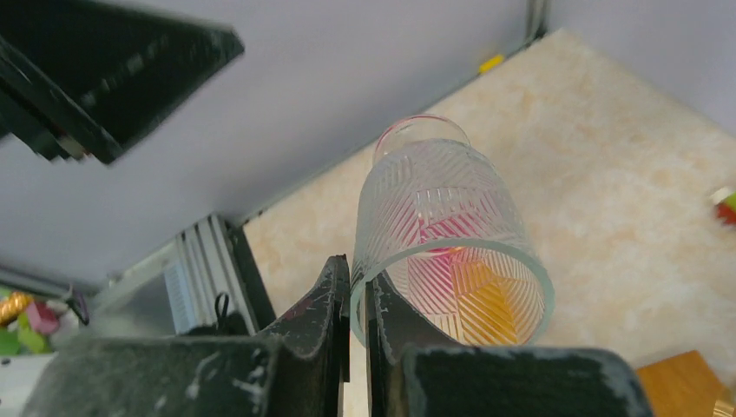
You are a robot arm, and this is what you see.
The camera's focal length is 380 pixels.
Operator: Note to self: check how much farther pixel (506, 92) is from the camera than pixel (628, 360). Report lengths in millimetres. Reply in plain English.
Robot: Just about 224 mm.
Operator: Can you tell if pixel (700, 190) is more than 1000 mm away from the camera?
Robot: no
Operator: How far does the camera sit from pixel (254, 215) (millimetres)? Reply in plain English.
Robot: It's roughly 751 mm from the lens.
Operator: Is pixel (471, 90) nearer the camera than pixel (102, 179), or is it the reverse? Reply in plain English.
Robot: Pixel (102, 179) is closest.
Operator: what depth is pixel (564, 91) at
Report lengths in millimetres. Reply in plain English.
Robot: The depth is 630 mm.
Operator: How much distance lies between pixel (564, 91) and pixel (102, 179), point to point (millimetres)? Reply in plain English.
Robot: That's roughly 753 mm.
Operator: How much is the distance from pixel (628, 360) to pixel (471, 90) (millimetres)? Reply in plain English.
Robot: About 482 mm.
